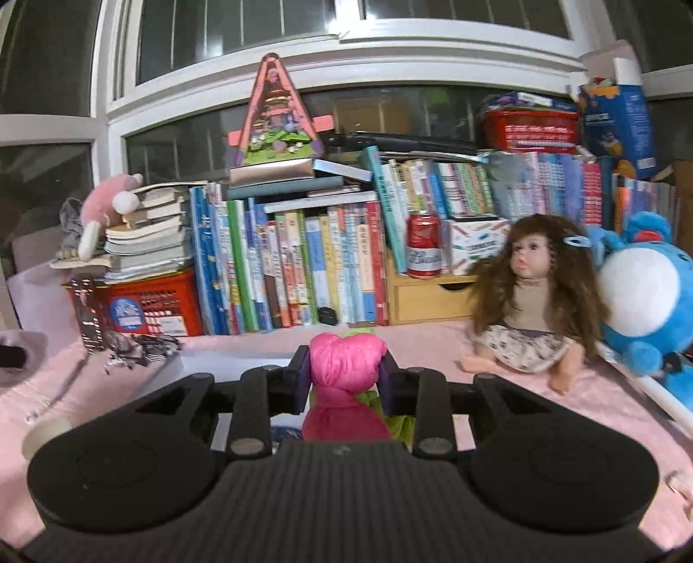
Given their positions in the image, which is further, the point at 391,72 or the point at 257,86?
the point at 391,72

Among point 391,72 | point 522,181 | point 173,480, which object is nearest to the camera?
point 173,480

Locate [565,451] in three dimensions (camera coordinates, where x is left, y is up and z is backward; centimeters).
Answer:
(-4.4, -3.5, -4.6)

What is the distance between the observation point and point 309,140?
1.931 feet

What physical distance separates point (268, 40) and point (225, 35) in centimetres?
14.7

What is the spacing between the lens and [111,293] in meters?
0.57

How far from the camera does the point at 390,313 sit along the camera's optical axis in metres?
0.59

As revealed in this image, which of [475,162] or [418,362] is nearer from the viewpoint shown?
[418,362]

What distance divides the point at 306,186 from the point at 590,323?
50.0cm

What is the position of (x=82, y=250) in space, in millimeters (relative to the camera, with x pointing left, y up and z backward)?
(518, 53, -487)

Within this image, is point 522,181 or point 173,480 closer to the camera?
point 173,480

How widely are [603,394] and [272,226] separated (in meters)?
0.60

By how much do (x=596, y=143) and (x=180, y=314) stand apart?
38.05 inches

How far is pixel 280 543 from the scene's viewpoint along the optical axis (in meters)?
0.03

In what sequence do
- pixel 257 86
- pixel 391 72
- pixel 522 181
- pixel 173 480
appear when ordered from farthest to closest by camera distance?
1. pixel 391 72
2. pixel 257 86
3. pixel 522 181
4. pixel 173 480

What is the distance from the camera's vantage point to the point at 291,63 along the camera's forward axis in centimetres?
62.1

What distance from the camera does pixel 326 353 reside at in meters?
0.13

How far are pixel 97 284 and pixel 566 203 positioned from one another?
3.237ft

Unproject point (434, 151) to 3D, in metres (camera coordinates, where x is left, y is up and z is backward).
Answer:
(-0.173, 0.237, -0.566)

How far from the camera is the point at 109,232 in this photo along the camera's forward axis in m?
0.52

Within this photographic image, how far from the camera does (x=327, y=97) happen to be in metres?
0.69

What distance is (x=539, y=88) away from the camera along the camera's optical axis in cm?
59.2

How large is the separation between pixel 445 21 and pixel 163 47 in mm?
800
